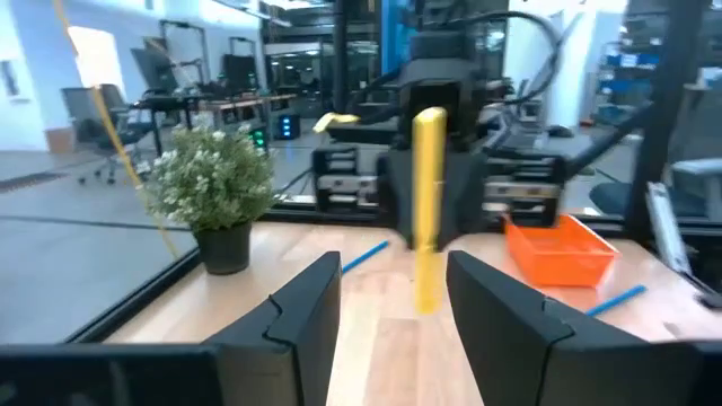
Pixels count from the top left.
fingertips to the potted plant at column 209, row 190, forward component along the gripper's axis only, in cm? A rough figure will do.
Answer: 34 cm
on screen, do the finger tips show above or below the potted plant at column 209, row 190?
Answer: below
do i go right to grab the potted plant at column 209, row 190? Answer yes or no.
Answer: no
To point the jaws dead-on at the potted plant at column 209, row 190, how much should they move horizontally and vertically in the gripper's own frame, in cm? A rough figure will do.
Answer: 21 cm left, then 8 cm down
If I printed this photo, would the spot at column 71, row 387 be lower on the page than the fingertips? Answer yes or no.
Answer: yes
